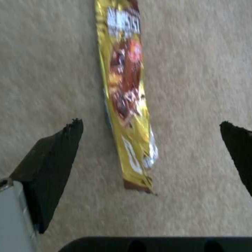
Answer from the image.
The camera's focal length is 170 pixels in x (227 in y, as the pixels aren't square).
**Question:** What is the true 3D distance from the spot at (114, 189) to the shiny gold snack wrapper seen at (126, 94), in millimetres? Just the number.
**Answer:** 85

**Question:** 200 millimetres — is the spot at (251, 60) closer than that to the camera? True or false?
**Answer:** False

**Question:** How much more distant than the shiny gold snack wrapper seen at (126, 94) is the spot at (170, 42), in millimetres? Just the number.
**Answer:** 82

